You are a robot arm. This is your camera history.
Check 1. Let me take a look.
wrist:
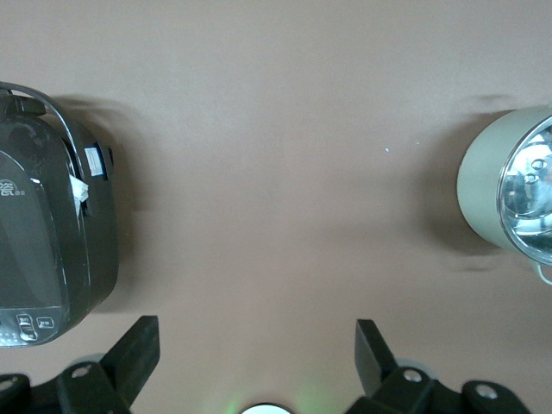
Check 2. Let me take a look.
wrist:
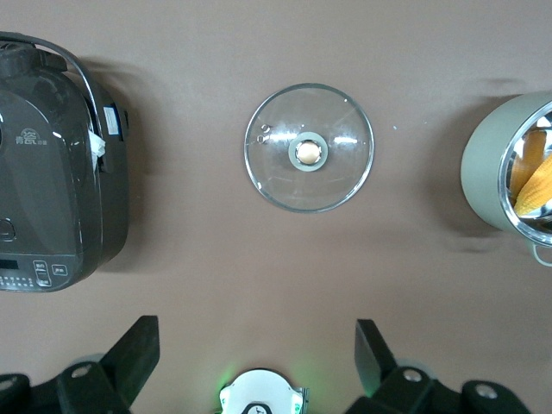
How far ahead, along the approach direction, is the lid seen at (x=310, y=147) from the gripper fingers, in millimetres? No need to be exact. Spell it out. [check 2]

four hundred twenty-three millimetres

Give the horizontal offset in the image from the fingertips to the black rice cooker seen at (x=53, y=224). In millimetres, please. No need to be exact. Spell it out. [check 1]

two hundred ninety millimetres left

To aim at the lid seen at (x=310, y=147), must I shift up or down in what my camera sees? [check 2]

up

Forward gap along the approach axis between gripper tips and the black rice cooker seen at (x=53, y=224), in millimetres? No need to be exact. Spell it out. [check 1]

two hundred seventy-nine millimetres

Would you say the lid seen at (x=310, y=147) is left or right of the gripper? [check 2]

right

